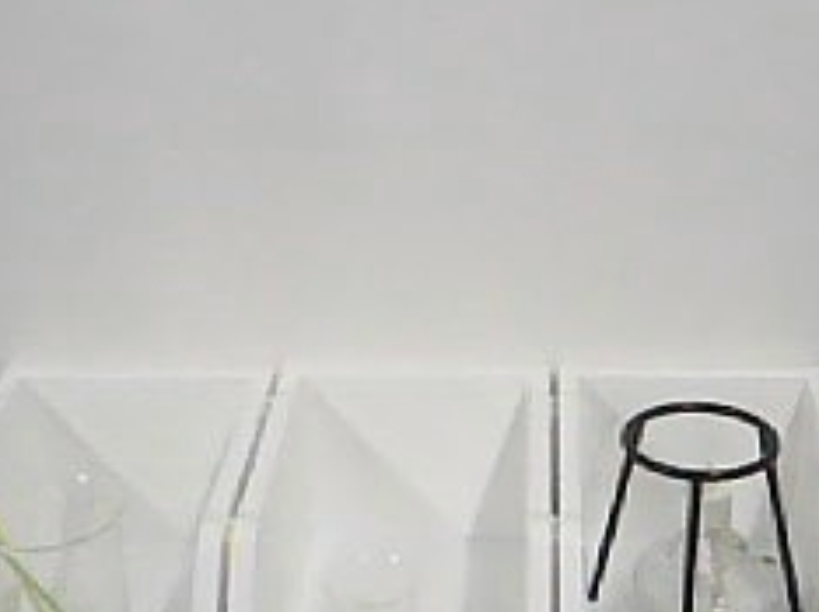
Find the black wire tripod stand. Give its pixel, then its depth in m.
(764, 456), 0.987 m
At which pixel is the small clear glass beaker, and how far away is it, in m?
(376, 575), 0.982 m
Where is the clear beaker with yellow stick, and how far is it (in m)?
(54, 508), 0.993 m
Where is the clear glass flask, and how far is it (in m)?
(740, 610), 0.920 m
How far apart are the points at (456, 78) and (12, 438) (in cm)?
31.7
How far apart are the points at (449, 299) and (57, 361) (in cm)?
22.7
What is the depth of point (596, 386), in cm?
98.5
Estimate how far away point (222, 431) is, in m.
0.987
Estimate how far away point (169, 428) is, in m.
0.985
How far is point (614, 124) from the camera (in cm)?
93.4
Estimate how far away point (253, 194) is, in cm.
94.6
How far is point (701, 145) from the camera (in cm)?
93.6
